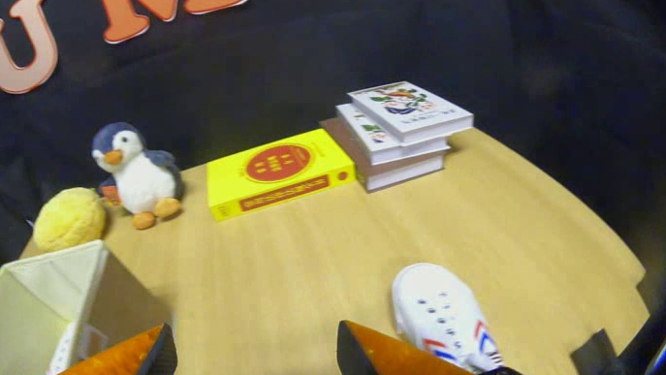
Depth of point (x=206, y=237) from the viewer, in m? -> 0.496 metres
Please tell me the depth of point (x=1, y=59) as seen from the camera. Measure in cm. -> 43.6 centimetres
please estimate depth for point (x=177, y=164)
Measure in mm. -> 809 millimetres
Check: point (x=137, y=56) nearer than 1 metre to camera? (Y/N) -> Y
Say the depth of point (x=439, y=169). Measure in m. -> 0.592 metres
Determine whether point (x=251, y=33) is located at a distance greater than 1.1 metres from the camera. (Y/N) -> N
